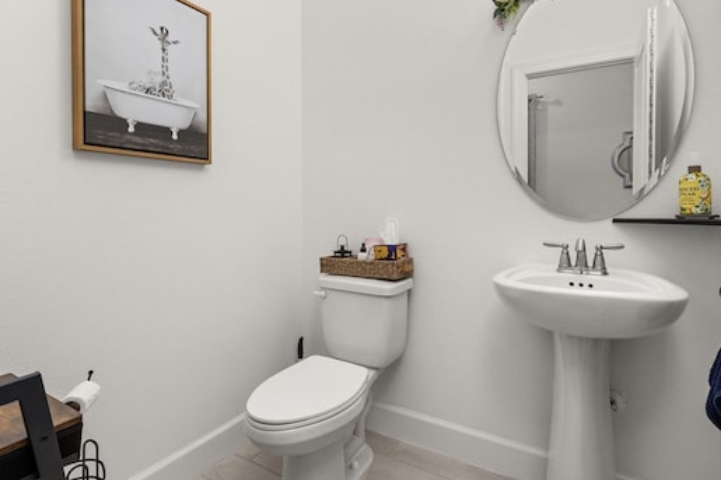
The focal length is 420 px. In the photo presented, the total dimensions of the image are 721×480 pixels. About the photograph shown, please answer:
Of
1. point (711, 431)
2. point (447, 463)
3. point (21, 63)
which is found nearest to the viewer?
point (21, 63)

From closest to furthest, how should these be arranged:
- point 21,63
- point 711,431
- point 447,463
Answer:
point 21,63 → point 711,431 → point 447,463

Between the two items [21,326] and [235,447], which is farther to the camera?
[235,447]

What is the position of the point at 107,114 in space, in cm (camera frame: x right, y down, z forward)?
(-79, -39, 131)

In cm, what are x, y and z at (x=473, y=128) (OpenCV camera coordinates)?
(45, -45, 165)

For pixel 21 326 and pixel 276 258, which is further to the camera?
pixel 276 258

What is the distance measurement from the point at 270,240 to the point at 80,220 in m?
0.80

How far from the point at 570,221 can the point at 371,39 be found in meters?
1.15

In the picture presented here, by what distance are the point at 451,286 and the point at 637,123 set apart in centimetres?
89

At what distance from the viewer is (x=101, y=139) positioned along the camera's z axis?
1.30m

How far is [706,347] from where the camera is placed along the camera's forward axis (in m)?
1.33

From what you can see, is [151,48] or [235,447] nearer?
[151,48]

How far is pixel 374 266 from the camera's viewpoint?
1.73 meters

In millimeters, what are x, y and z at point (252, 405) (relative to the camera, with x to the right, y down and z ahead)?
(-335, 512, 1355)

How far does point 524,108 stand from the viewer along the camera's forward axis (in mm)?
1550

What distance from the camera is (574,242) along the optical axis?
1.49 metres

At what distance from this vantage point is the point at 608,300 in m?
1.09

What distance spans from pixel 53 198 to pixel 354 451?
4.57ft

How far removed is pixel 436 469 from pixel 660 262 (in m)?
1.14

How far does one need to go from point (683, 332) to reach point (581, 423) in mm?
447

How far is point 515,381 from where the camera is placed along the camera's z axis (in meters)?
1.65

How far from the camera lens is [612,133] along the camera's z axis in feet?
4.66

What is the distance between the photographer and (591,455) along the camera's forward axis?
1352 mm
